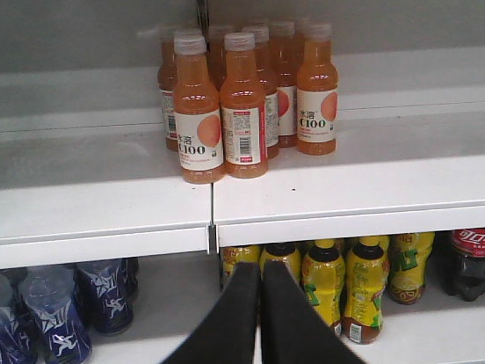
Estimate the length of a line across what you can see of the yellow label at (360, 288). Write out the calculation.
Real size ~ 5.4 cm
Opposite edges: (347, 287), (383, 290)
Size in the image = sqrt((383 - 347)**2 + (290 - 287)**2) = 36 px
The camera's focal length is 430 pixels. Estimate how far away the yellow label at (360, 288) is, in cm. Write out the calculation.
Distance = focal length * real size / size in the image = 430 * 5.4 / 36 = 64.5 cm
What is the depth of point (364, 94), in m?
0.834
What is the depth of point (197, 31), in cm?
58.4
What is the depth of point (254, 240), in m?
0.539
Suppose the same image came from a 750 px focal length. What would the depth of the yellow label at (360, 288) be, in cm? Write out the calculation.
Distance = focal length * real size / size in the image = 750 * 5.4 / 36 = 112.5 cm
